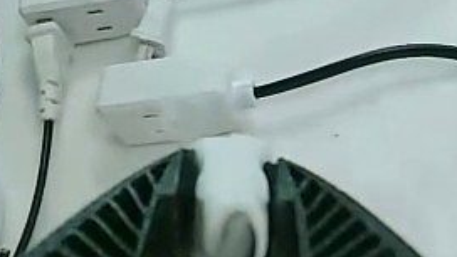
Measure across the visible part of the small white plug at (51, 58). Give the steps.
Real size: about 3.8 cm
Edges: (45, 21), (60, 111)
Apparent size = sqrt((60 - 45)^2 + (111 - 21)^2) = 91 px
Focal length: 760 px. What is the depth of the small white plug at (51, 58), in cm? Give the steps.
Distance = focal length * real size / apparent size = 760 * 3.8 / 91 = 31.7 cm
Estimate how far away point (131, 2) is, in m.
0.303
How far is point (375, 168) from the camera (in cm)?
25.9
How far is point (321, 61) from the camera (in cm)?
28.7
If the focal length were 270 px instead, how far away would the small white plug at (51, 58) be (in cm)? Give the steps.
Distance = focal length * real size / apparent size = 270 * 3.8 / 91 = 11.3 cm
